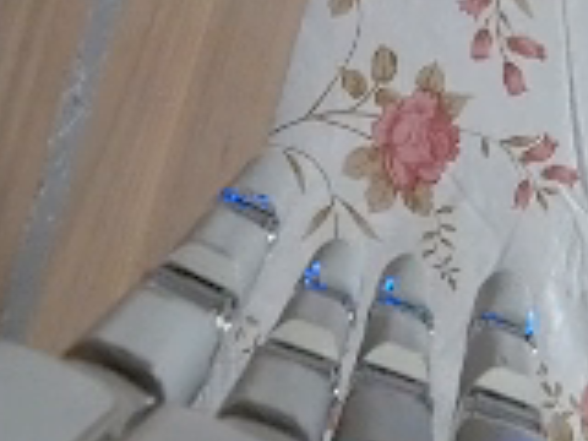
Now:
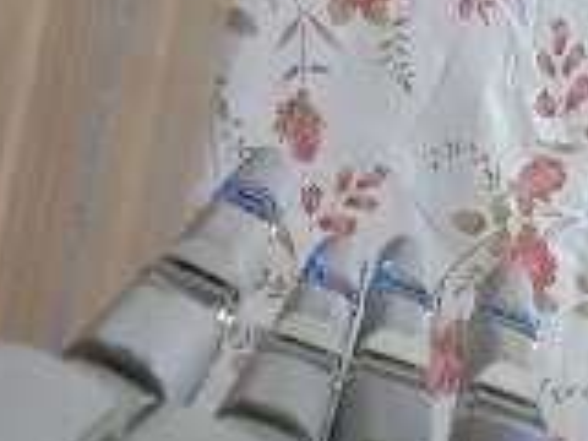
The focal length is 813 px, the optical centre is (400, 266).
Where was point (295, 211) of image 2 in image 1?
hidden
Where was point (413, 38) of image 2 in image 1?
[460, 228]
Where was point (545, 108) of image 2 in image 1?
out of view
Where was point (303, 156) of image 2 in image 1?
hidden
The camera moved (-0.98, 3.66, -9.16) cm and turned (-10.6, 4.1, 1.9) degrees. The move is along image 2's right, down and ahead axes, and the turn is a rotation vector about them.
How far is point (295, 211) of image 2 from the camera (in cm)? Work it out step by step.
In image 1: hidden, so can't triangulate
Depth by eye ≈ 58.6 cm
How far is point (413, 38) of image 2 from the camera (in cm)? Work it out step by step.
In image 1: (460, 228)
Lens distortion: small, but non-square pixels can throw off triangulation
Depth by eye ≈ 58.0 cm
